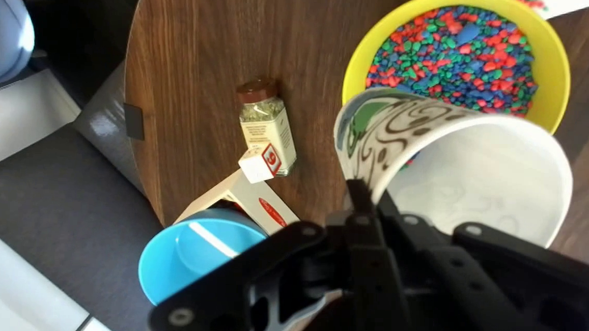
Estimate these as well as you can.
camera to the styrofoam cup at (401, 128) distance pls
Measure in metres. 0.168 m
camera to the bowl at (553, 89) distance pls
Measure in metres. 0.302 m
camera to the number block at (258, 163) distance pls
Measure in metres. 0.402 m
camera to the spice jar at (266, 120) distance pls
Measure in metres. 0.407 m
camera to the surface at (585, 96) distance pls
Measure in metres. 0.349 m
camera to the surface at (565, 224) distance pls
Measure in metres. 0.419 m
